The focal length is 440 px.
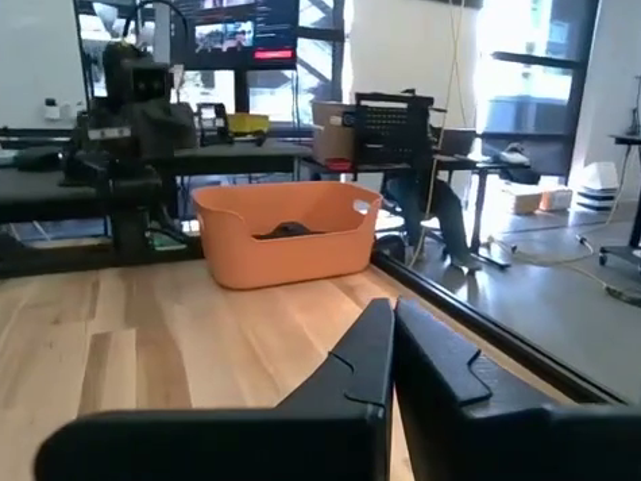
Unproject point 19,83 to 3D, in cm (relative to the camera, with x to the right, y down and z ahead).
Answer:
(-179.1, -93.9, 274.4)

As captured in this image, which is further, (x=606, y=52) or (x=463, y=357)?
(x=606, y=52)

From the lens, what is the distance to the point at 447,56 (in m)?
3.929

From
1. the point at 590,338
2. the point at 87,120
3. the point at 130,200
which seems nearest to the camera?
the point at 87,120

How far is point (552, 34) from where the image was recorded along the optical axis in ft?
14.553

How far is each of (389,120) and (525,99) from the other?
9.452ft

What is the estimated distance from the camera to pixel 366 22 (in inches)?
142.00

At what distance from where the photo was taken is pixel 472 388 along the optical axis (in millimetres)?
61

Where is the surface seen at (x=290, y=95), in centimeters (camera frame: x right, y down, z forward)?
(-21.9, -110.5, 336.5)

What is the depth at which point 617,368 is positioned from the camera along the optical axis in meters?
1.894

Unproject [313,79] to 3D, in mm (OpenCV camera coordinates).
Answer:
(-49, -1331, 3630)

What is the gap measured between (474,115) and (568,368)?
13.962 feet

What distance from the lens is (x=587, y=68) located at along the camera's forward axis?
15.110 ft

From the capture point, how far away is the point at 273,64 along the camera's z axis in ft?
3.693

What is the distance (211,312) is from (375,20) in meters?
3.677

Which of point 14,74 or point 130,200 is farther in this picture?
point 14,74

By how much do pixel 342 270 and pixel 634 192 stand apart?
5.464 metres

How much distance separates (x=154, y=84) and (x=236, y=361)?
0.357 metres

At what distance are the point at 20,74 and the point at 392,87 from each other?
8.686 feet

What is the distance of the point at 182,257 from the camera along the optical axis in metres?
0.739

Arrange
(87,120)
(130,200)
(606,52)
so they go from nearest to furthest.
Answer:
(87,120), (130,200), (606,52)

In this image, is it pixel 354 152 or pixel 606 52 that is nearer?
pixel 354 152

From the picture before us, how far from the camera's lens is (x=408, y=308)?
95 millimetres
